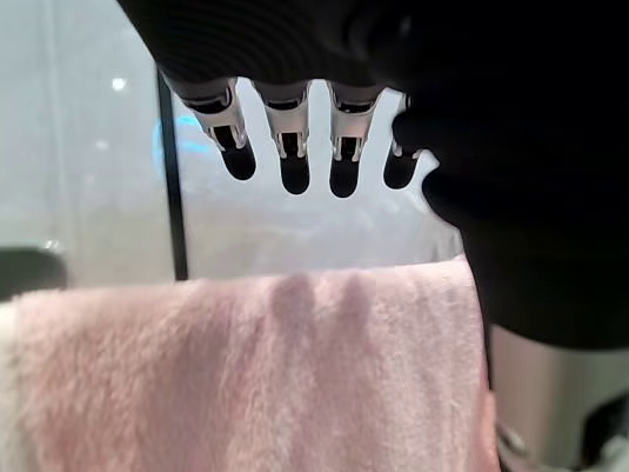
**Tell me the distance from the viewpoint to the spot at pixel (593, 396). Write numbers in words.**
fifty-nine millimetres

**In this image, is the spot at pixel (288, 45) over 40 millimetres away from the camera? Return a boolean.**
true

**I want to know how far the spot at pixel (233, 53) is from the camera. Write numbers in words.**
eighty-one millimetres

